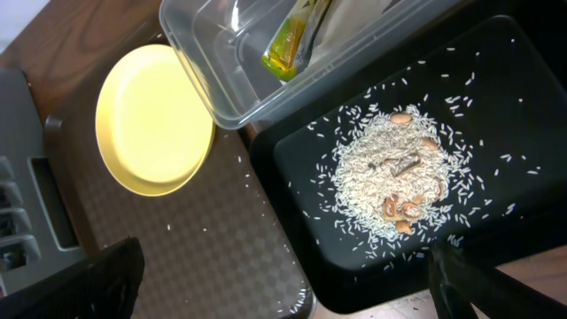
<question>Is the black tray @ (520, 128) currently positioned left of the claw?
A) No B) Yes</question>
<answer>A</answer>
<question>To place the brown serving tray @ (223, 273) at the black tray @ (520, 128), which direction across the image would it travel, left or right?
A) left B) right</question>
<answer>B</answer>
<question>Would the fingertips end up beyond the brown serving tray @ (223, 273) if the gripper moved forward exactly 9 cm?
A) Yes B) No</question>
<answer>B</answer>
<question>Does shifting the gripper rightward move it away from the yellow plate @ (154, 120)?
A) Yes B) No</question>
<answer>A</answer>
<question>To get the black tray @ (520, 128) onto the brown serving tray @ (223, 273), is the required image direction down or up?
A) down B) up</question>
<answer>A</answer>
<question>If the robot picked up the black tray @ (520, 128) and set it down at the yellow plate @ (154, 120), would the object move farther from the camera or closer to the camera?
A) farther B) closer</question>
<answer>A</answer>
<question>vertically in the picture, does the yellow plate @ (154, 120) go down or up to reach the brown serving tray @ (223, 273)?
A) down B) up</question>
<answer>A</answer>
